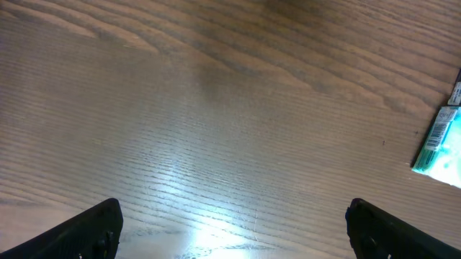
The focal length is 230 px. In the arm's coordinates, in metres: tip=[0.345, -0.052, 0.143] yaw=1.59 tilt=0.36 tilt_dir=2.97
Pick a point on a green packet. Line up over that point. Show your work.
Green packet: at (437, 164)
Spot straight below the gripper: (221, 146)
Gap right in the image ≈ 0.218 m
Gap up in the image ≈ -0.012 m
Image right, in the arm's axes = (cos(yaw), sin(yaw)) = (cos(1.59), sin(1.59)) = (-0.019, 1.000)
Image up, in the arm's axes = (-sin(yaw), cos(yaw)) = (-1.000, -0.019)
Move = gap right × image right + gap up × image up = 0.218 × (-0.019, 1.000) + (-0.012) × (-1.000, -0.019) = (0.008, 0.218) m
New position = tip + move = (0.345, -0.052) + (0.008, 0.218) = (0.353, 0.166) m
Distance to move = √(0.008² + 0.218²) = 0.218 m
Lined up before moving (within 0.02 m)? 0.218 ≥ 0.02, so no
